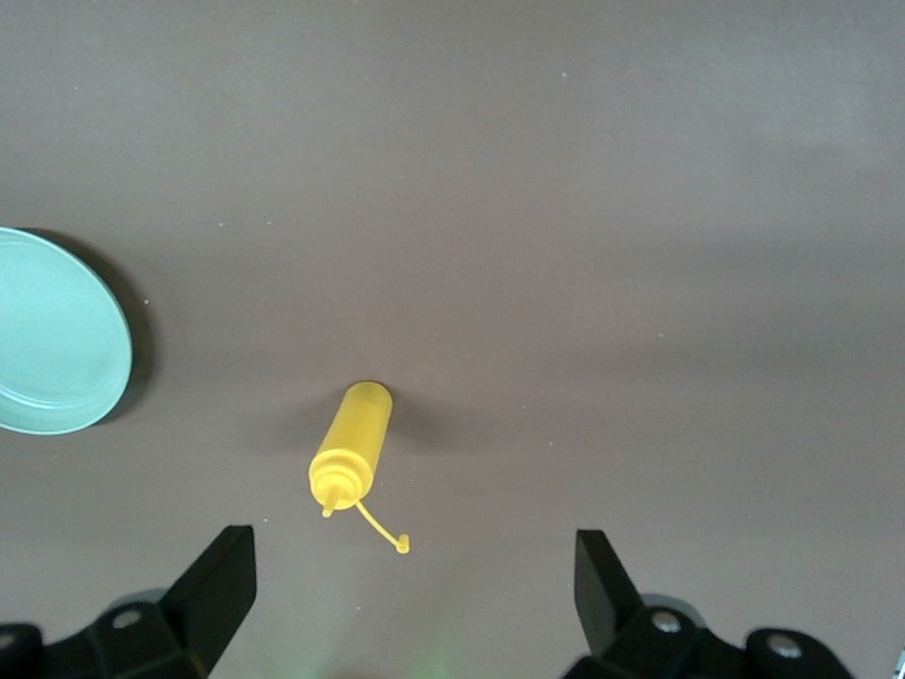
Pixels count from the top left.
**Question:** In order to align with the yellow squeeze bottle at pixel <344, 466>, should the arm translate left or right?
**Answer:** It's left for the yellow squeeze bottle at pixel <344, 466>.

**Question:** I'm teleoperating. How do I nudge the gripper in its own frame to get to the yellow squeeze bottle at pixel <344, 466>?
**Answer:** In the end effector's own frame, reaching the yellow squeeze bottle at pixel <344, 466> takes a move of 2.7 inches left, 2.2 inches down and 8.9 inches forward.

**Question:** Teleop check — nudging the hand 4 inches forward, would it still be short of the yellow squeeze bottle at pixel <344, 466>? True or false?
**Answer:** True

